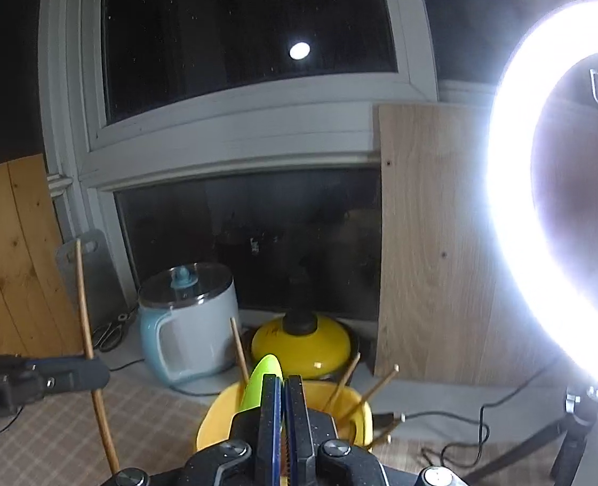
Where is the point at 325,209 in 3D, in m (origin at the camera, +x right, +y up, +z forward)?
(0.046, 0.059, 0.579)

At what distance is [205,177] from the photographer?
61.4cm

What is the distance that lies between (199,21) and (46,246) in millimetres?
541

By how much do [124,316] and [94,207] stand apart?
27.5cm

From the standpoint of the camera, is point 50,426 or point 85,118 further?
point 85,118

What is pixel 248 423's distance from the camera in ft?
0.290

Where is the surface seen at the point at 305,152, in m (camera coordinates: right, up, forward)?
(0.011, 0.139, 0.491)

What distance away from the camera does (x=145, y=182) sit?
62.6 centimetres

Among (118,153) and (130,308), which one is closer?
(118,153)

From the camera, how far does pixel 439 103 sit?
1.310ft

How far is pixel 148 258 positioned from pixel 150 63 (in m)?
0.457

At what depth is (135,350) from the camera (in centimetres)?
59.5

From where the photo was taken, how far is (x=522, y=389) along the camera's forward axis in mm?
412

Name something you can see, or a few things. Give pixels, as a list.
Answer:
- smooth lime-green plastic utensil (260, 378)

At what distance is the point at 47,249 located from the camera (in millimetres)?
537

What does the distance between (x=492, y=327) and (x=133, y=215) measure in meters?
0.767

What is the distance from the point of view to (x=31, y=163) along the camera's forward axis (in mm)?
497

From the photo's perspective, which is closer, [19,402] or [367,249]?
[19,402]
